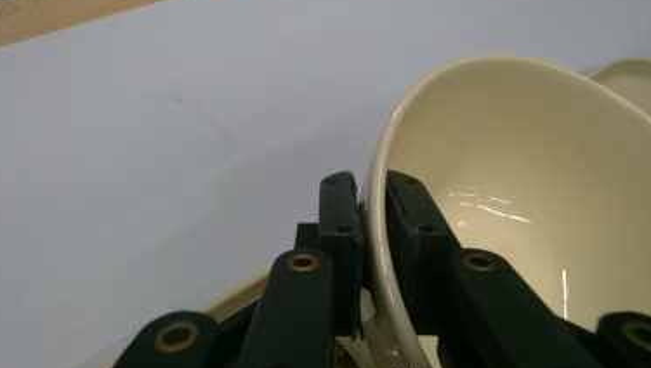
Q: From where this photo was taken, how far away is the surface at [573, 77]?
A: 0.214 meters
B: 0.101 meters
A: B
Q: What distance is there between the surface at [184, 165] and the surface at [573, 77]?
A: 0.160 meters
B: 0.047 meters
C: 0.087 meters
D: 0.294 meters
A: A
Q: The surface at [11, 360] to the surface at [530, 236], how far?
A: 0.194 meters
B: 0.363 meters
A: A
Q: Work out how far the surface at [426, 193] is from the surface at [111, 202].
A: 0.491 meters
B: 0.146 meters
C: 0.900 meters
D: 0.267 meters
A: B
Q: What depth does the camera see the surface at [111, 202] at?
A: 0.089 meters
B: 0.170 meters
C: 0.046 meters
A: B
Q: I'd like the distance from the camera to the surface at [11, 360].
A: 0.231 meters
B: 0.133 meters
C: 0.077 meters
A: B
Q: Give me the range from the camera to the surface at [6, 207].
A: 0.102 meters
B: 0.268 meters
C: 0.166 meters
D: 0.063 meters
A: C
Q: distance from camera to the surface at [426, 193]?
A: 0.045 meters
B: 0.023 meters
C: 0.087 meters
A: C
